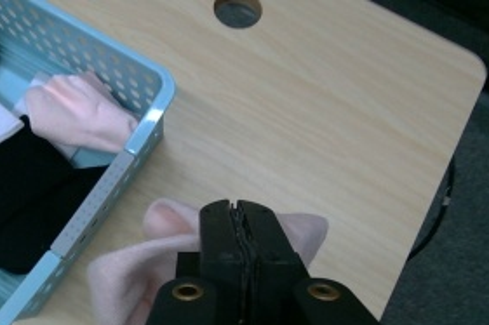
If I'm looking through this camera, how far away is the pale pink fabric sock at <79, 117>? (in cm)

29.7 cm

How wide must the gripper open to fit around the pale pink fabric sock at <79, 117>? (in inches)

3.2 in

